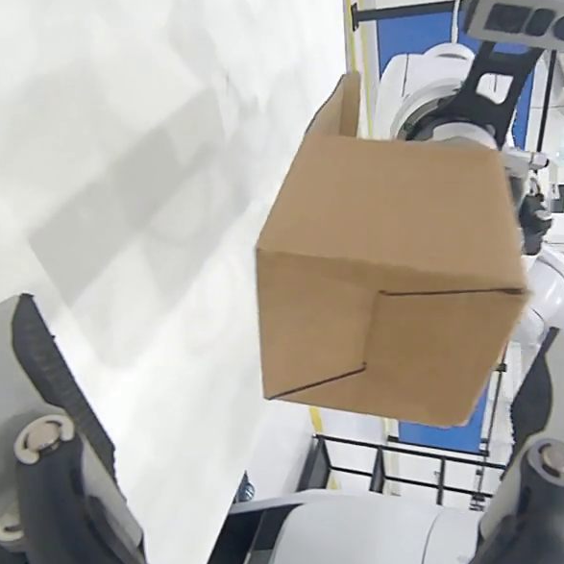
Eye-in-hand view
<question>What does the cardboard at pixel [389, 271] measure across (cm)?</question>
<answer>Somewhere near 8.1 cm.</answer>
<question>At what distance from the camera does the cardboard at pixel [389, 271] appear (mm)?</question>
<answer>About 133 mm.</answer>
